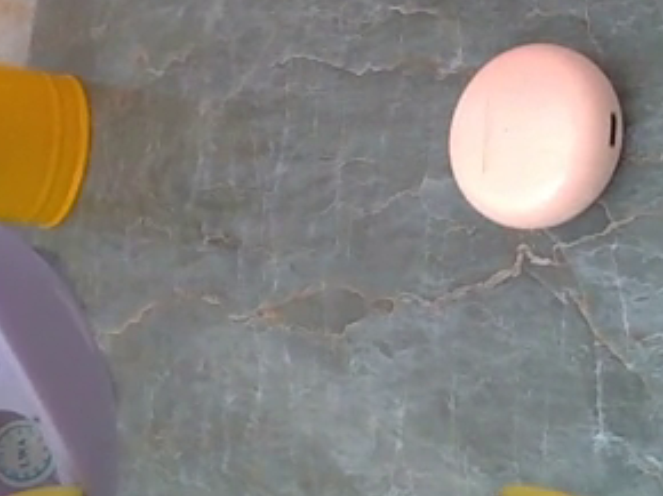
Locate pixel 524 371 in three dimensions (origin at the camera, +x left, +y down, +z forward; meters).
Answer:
(-0.053, 0.034, 0.251)

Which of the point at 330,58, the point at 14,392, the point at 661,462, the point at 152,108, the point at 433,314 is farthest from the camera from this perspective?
the point at 152,108

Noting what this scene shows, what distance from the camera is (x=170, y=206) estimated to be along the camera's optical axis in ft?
1.361

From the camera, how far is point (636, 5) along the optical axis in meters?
0.232

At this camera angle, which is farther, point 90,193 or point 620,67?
point 90,193

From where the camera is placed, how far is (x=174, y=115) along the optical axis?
420mm

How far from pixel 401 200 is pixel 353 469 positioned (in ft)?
0.300

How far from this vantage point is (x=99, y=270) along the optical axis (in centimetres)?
47.0

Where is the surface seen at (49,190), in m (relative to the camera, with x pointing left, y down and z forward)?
(0.157, -0.032, 0.488)

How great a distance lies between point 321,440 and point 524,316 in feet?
0.323

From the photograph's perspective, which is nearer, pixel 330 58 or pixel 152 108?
pixel 330 58

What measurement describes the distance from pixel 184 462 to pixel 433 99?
0.646ft

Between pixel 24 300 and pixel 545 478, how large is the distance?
0.186 meters

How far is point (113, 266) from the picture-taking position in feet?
1.501

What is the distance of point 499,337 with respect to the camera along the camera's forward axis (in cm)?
25.9

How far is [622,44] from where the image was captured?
0.767 ft

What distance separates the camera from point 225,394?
0.367 metres
